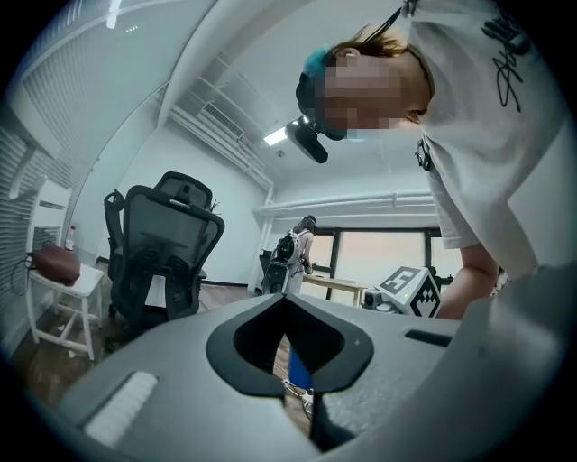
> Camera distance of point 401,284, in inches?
5.9 in.
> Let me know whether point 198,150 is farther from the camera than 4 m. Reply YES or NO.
NO.
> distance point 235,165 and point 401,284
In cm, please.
334.7 cm.
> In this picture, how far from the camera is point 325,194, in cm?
258.8 cm.
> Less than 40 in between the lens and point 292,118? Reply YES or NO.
NO.
